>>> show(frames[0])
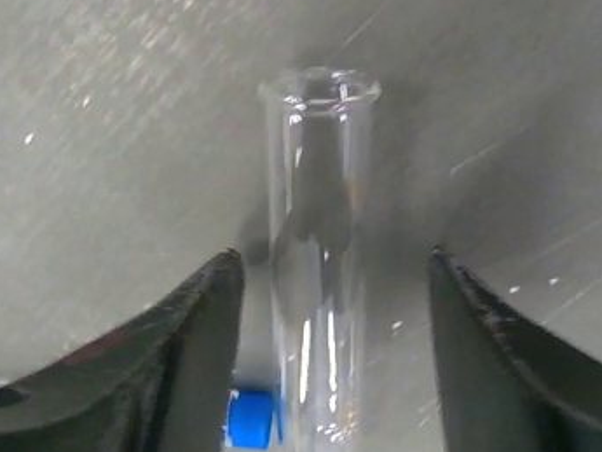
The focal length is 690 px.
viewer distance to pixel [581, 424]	6.2cm
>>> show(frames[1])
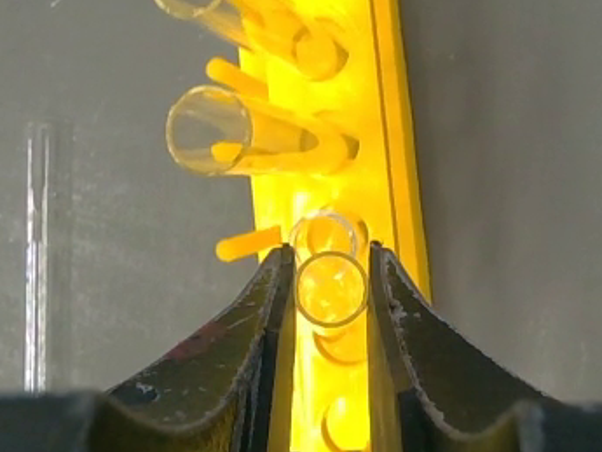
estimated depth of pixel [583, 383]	29.9cm
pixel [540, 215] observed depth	29.9cm
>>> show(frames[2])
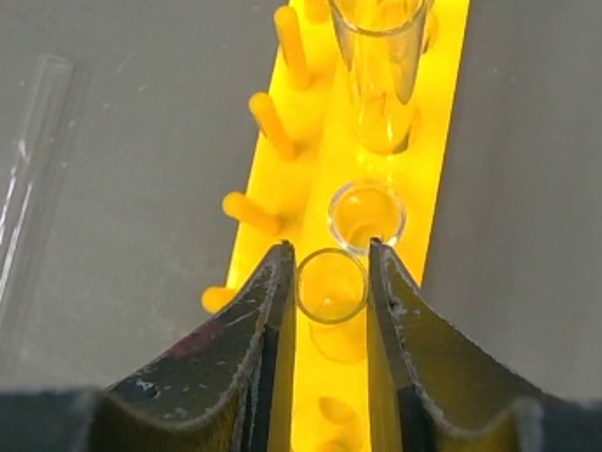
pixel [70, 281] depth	30.8cm
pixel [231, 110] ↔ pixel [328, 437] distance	16.2cm
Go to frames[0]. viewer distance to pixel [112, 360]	9.1cm
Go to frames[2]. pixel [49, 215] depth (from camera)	31.3cm
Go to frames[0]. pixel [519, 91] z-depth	12.9cm
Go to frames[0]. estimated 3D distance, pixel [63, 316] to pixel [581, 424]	13.8cm
